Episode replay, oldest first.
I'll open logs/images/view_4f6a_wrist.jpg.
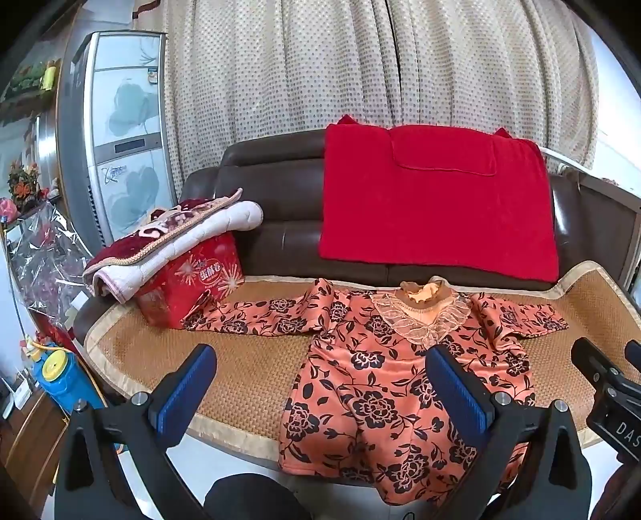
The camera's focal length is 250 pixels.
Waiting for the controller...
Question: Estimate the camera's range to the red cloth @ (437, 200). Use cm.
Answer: 73.5 cm

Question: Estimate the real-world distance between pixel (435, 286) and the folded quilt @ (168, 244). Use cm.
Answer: 70.8 cm

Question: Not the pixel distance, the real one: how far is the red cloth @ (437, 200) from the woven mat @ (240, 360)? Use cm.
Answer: 75.2 cm

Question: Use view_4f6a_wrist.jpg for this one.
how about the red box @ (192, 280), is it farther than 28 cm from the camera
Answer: Yep

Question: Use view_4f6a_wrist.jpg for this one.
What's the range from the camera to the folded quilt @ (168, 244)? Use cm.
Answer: 48.4 cm

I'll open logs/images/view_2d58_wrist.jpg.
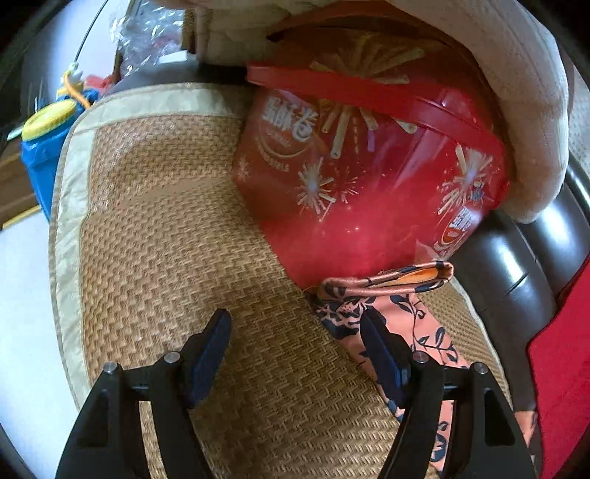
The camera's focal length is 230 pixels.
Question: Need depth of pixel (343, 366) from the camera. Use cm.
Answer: 17.4 cm

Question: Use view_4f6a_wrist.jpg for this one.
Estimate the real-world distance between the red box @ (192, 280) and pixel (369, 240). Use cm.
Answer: 56.8 cm

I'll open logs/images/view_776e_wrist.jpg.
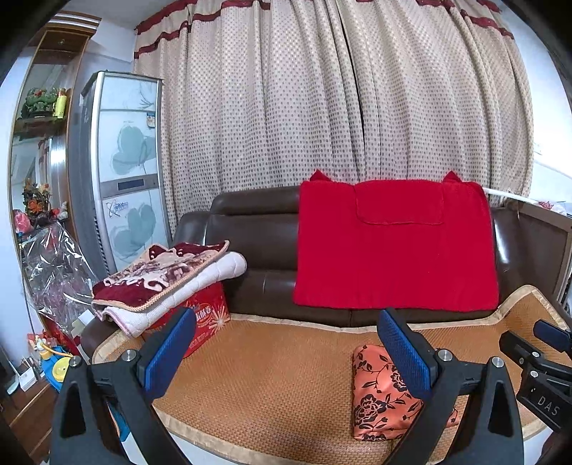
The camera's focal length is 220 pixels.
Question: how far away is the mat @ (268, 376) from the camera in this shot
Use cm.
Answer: 53.1 cm

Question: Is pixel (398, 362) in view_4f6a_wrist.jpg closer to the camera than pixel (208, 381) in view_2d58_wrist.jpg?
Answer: Nope

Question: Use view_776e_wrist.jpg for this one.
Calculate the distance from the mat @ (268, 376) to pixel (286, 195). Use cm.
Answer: 69.4 cm

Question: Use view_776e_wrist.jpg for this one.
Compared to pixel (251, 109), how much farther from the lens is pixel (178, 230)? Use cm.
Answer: 18.7 cm

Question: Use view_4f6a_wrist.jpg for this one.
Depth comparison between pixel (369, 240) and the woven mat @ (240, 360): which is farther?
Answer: Pixel (369, 240)

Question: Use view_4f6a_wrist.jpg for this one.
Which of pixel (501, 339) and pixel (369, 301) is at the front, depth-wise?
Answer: Pixel (501, 339)

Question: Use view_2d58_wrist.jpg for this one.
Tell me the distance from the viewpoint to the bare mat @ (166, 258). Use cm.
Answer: 17.2 cm

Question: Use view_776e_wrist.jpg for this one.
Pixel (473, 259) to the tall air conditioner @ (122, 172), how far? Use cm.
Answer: 168.3 cm

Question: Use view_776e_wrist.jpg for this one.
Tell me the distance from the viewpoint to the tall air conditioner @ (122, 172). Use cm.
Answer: 88.0 cm

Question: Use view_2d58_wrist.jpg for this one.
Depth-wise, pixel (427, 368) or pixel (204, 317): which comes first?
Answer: Pixel (427, 368)

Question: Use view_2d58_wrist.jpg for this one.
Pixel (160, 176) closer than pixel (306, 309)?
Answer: Nope

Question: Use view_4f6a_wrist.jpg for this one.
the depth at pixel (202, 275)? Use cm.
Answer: 62.6 cm

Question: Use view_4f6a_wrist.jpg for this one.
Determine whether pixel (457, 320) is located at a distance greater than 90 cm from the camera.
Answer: Nope

